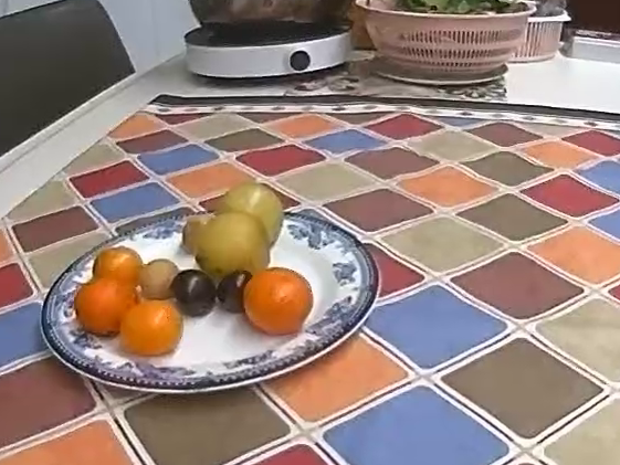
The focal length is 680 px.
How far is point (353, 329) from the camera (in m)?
0.380
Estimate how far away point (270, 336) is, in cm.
39.4
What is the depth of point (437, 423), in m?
0.336
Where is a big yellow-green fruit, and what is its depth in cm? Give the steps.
Pixel: (229, 246)
Endpoints: (193, 252), (266, 236)
Apparent size = √((266 - 193)² + (252 - 236)²) = 75 px
Real size ≈ 4.7 cm
Distance from the camera = focal length · real size / apparent size = 680 · 4.7 / 75 = 42.6 cm
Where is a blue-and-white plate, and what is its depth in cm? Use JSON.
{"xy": [217, 350], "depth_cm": 38.6}
